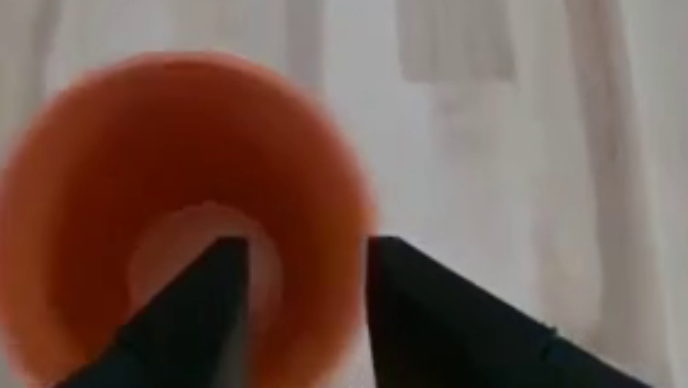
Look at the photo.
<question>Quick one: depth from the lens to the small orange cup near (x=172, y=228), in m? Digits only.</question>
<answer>0.197</answer>
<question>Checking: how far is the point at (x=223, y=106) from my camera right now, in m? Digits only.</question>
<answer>0.160</answer>
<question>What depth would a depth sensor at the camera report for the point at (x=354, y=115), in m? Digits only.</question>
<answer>0.294</answer>
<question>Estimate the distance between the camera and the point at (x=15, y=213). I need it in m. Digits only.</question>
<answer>0.144</answer>
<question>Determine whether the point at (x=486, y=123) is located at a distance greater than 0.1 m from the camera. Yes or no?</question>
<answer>Yes</answer>
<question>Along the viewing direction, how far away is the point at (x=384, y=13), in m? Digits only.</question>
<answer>0.303</answer>
